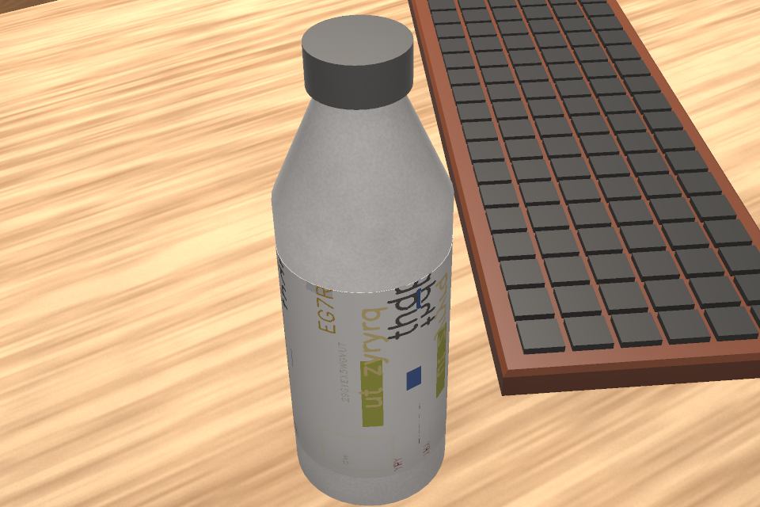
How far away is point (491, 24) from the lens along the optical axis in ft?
1.98

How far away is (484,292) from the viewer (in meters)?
0.42

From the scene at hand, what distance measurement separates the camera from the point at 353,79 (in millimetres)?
258

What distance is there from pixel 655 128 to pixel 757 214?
2.65 inches

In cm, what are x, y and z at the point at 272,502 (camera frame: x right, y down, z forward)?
(-3.7, 8.7, 35.0)

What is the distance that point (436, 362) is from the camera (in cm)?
32.1

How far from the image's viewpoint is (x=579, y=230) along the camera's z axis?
0.44 metres

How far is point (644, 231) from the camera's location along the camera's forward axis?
1.443ft

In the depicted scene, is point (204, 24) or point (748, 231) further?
point (204, 24)

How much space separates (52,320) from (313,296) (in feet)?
0.59

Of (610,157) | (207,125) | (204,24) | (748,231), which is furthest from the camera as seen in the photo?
(204,24)

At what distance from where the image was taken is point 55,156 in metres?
0.53

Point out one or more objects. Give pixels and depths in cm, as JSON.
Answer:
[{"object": "keyboard", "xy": [587, 201], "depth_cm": 46.1}]

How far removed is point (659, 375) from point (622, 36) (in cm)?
27.0

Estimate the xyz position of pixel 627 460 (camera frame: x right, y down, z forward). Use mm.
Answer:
(89, 75, 361)

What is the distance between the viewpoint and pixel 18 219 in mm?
484

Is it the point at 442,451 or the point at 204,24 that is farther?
the point at 204,24

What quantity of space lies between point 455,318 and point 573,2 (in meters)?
0.29
